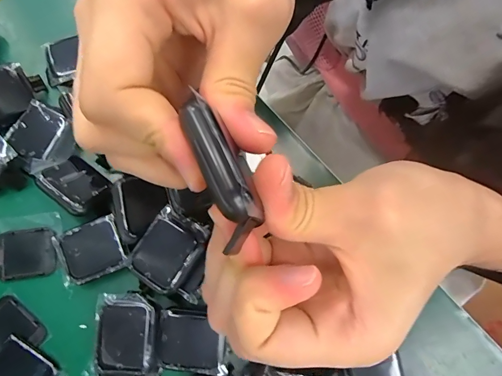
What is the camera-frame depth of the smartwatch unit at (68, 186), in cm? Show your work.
Edges: (51, 166), (106, 211)
Actual span across the view ≈ 4.7 cm
Span in pixels = √((106 - 51)² + (211 - 166)²) = 71 px
Focal length ≈ 340 px
Depth = focal length · actual span / span in pixels = 340 · 4.7 / 71 = 22.5 cm
